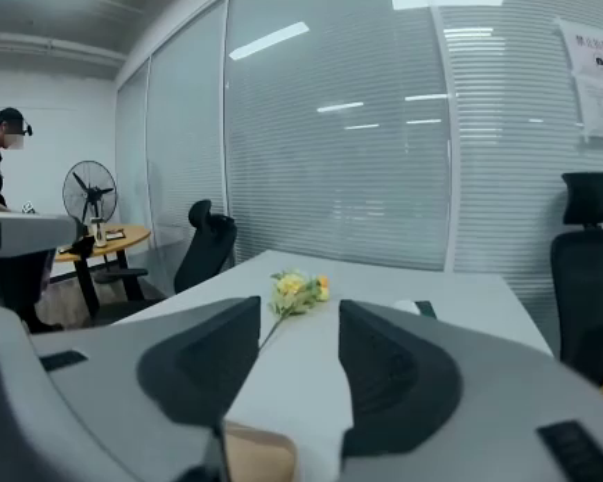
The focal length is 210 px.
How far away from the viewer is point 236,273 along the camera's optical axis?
819mm

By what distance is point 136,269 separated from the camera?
3.587ft

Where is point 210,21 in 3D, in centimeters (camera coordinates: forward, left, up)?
(83.3, 62.3, 139.4)

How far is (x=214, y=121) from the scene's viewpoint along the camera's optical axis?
3.337ft

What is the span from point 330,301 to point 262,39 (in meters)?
1.22

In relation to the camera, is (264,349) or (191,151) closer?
(264,349)

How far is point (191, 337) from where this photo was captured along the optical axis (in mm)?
71

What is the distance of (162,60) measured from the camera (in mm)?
1133

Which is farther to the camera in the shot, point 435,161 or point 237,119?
point 237,119

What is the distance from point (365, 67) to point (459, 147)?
1.519 ft

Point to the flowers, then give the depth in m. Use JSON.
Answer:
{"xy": [297, 292], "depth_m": 0.559}

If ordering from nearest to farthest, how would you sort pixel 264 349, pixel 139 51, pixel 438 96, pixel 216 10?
pixel 264 349 < pixel 438 96 < pixel 216 10 < pixel 139 51

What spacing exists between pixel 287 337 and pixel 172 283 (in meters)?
1.77

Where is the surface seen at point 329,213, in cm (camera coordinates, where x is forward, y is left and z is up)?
(86.7, -11.6, 11.1)

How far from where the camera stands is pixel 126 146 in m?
1.72

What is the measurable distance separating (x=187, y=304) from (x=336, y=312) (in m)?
0.44

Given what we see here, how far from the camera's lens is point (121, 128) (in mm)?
1746

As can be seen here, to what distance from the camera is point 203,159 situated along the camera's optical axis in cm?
114.1
